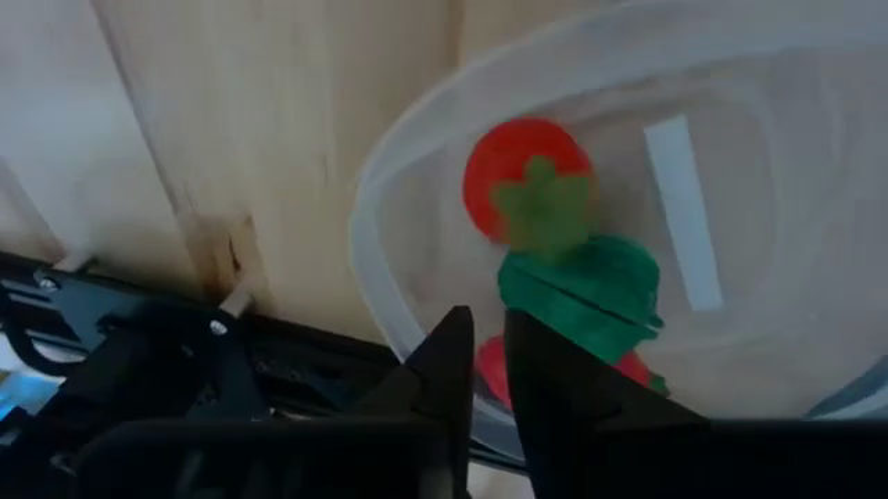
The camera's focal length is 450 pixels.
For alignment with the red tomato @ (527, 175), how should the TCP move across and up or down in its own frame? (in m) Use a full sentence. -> In the tool frame, pointing the fingers straight at the red tomato @ (527, 175) calls for a shift of 0.015 metres right and 0.030 metres up.
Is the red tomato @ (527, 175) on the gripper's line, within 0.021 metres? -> no
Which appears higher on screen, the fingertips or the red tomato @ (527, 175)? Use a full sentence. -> The red tomato @ (527, 175) is higher in the shot.
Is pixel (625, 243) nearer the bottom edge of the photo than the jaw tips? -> No.
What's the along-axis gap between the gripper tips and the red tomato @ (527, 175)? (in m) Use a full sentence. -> Counting only the direction the gripper points, the red tomato @ (527, 175) is ahead of the jaw tips by 0.044 metres.
